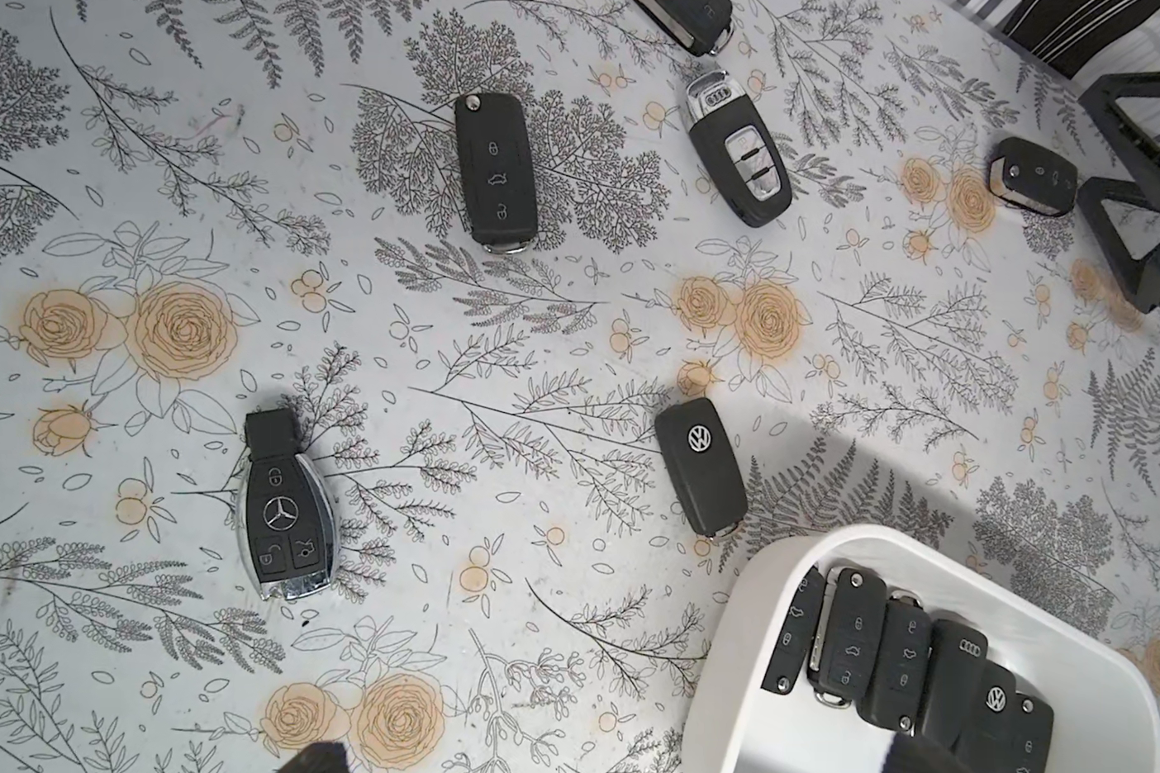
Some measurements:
1. Planning a pinch grasp on the car key @ (492, 125): how wide is it, in meters? Just the number.
0.03
2. Camera distance of the storage box @ (783, 758), in meters? Just the number.
0.30
3. How much is the distance from the car key @ (492, 125) to the storage box @ (783, 758), in meters? Just the number.
0.33
